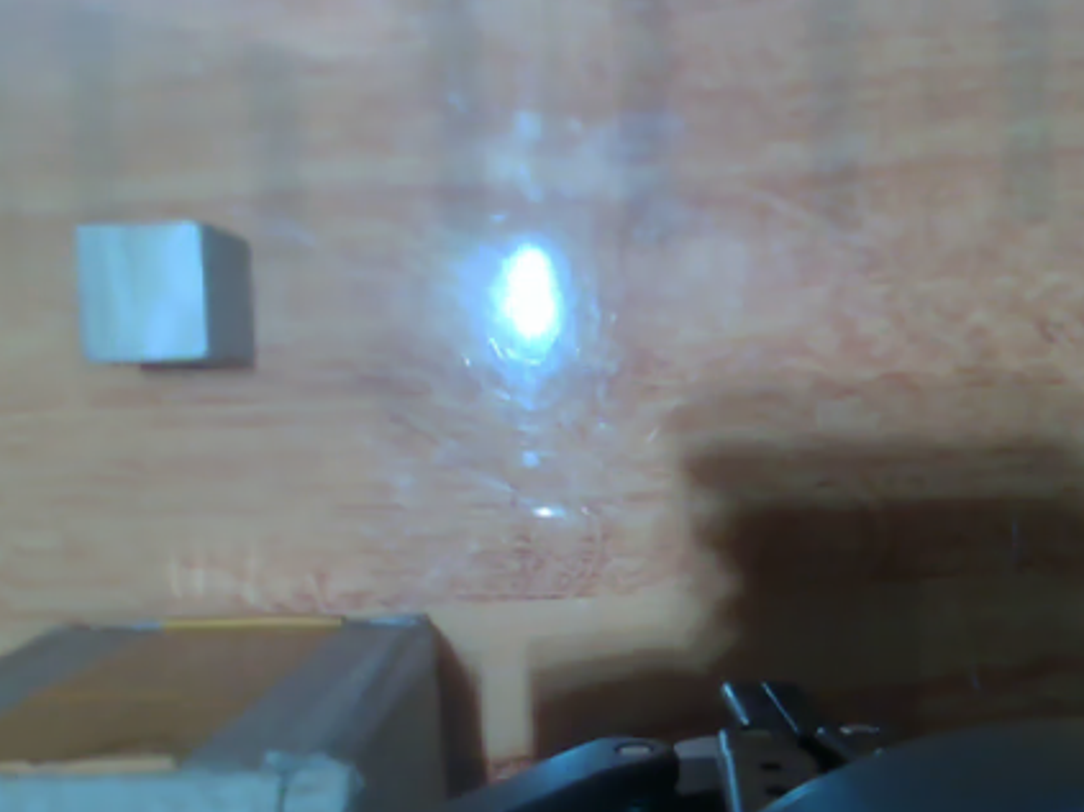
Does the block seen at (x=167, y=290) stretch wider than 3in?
No.
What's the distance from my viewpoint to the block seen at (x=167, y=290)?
Approx. 25.8cm.
